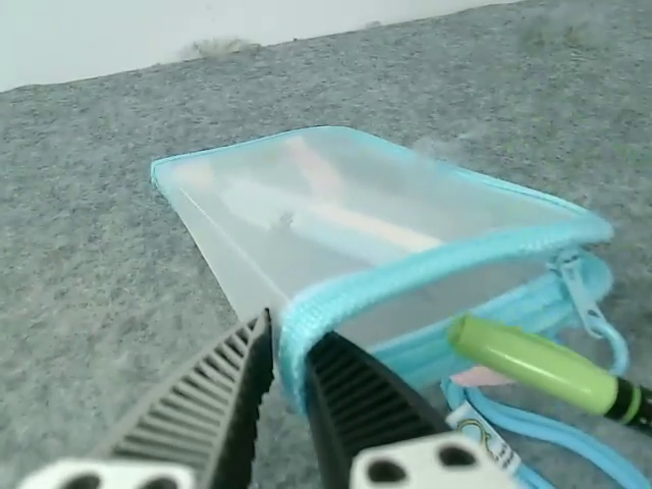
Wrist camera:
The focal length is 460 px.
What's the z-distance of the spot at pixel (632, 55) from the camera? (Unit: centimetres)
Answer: 37.9
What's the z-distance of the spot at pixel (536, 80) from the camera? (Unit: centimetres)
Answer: 35.8
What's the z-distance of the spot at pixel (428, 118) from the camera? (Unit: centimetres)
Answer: 33.0
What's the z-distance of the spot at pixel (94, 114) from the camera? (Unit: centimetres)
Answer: 35.2
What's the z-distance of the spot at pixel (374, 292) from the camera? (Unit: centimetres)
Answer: 11.3
